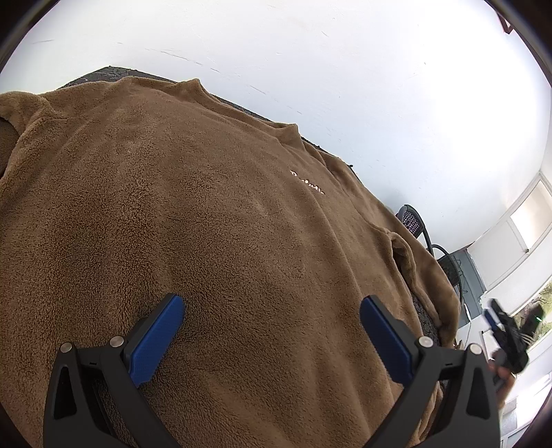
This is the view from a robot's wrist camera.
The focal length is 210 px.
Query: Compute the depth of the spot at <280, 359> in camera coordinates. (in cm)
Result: ~11.9 cm
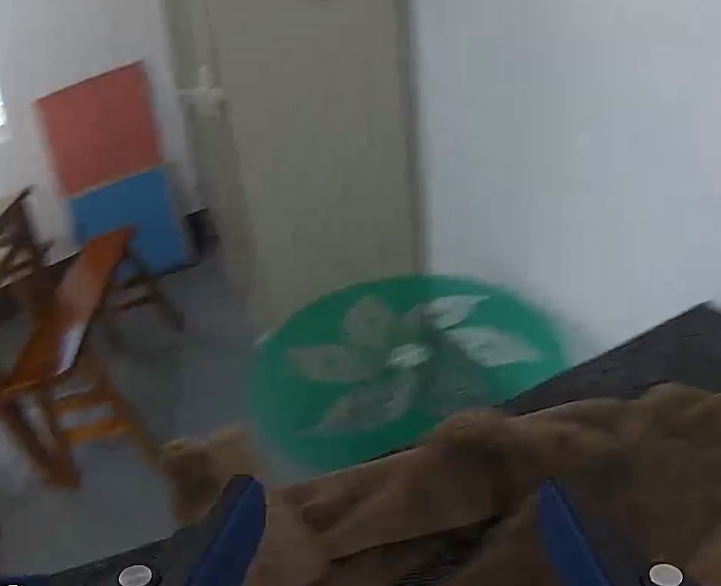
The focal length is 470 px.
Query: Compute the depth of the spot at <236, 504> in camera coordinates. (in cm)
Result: ~9.4 cm
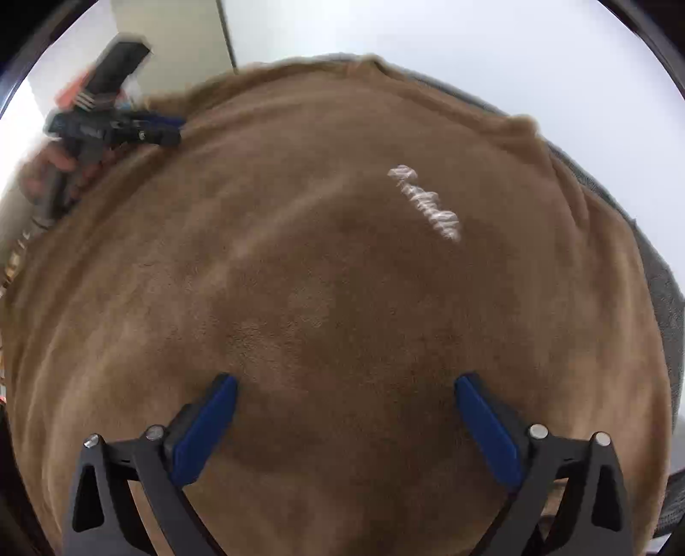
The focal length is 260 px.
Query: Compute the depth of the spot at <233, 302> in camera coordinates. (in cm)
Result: ~12.1 cm
